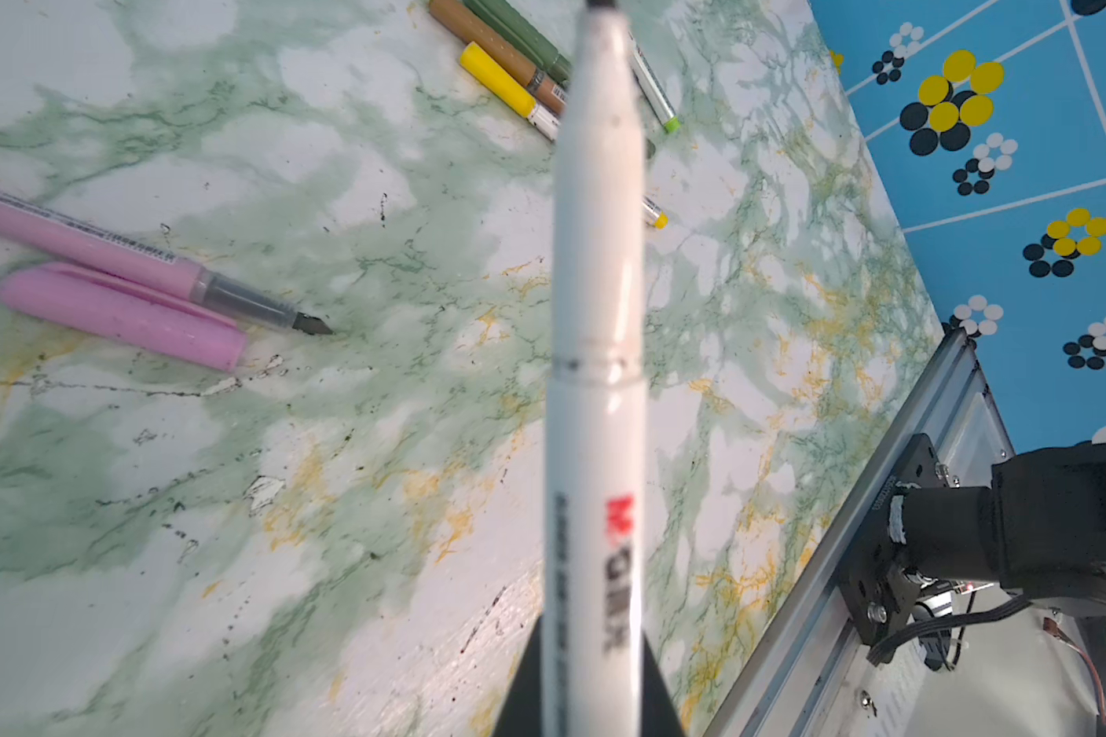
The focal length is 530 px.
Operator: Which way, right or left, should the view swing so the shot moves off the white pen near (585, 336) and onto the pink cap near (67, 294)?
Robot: left
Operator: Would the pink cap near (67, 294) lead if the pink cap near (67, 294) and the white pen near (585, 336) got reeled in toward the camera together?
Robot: no
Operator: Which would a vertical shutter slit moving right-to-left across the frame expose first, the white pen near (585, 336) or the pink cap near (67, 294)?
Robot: the white pen
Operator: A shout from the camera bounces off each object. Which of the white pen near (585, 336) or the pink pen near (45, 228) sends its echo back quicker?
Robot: the white pen
